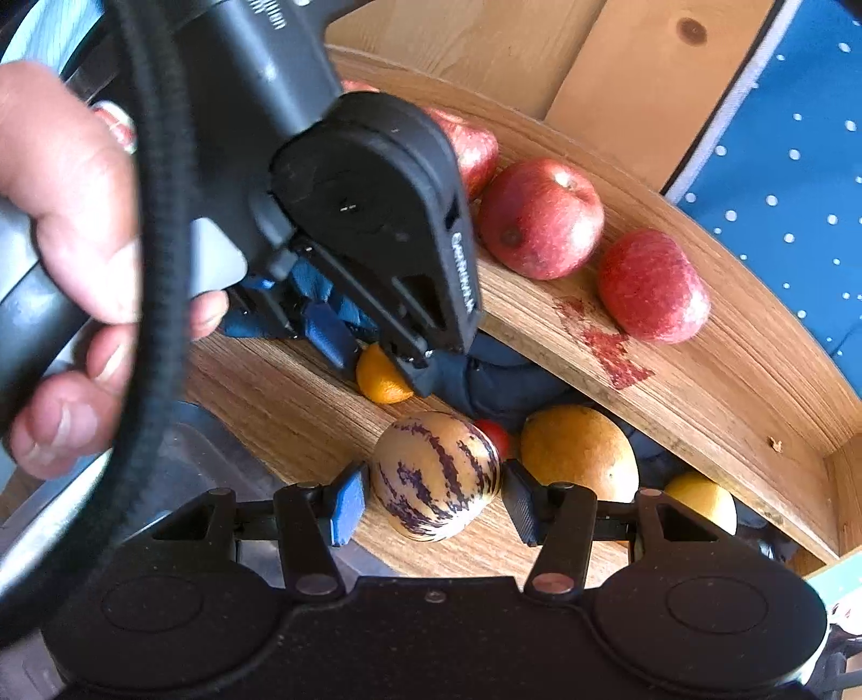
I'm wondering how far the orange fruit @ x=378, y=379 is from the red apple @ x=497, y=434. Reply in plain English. It's about 67 mm.
